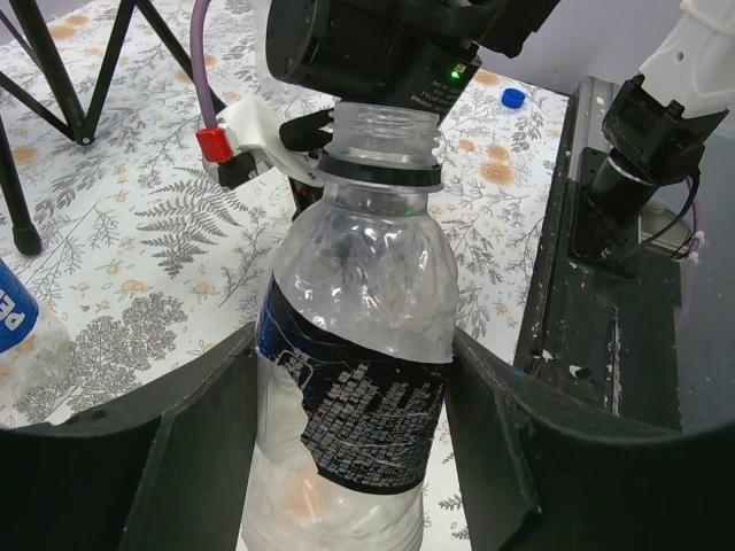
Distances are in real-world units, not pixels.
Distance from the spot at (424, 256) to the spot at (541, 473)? 7.0 cm.
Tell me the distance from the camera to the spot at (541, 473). 4.1 cm.
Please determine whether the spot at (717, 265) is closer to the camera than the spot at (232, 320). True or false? False.
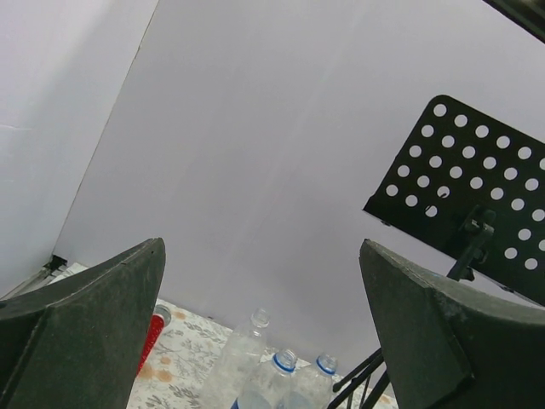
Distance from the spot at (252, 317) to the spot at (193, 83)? 50.7 cm.
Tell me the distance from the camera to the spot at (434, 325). 8.5 cm.
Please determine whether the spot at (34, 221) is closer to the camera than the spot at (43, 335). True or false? False.
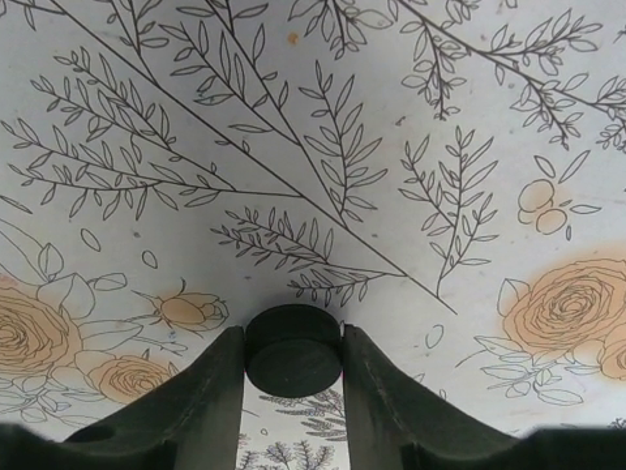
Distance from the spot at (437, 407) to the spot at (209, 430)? 3.8 cm.
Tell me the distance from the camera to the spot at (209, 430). 7.9 cm.
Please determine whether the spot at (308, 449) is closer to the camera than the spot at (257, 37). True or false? False.
